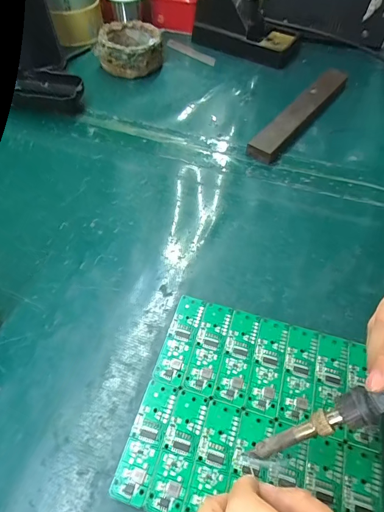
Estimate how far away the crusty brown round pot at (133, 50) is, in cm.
48.9
